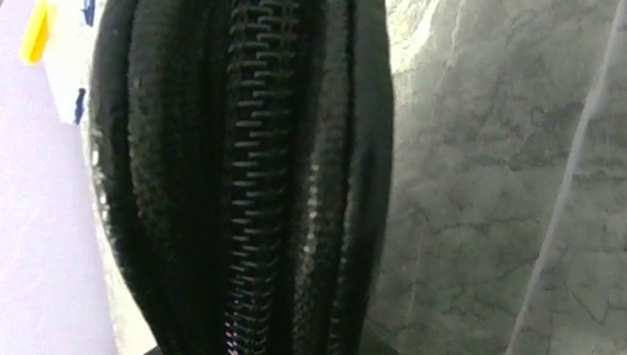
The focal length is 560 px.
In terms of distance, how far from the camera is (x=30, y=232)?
2.356 feet

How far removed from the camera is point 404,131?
0.604 ft

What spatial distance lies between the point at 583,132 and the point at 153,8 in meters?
0.102

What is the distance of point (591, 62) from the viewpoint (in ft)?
0.419

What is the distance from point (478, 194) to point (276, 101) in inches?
4.17

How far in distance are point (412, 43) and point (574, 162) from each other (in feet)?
0.213

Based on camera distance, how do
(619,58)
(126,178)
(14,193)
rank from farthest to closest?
(14,193) > (619,58) > (126,178)

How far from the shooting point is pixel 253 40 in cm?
7.0

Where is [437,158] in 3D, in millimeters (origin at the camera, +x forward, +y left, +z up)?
(173, -38, 6)

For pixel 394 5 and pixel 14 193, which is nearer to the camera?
pixel 394 5

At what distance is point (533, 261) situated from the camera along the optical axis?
0.146m

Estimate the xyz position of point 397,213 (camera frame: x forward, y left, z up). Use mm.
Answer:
(192, -28, -12)

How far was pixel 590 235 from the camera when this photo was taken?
132 mm

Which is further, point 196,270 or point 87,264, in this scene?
point 87,264

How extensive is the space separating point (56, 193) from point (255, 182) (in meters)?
0.744

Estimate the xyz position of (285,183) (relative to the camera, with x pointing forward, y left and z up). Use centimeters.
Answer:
(6.9, 0.3, -0.1)

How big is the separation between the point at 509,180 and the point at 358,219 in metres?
0.095

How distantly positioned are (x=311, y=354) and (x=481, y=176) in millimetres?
101

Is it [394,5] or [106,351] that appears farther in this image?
[106,351]

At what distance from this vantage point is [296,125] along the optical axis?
7.0 centimetres

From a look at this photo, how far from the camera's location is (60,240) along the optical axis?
2.413 feet

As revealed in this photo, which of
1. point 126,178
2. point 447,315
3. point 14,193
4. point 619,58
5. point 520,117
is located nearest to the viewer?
point 126,178

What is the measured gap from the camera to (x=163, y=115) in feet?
0.220
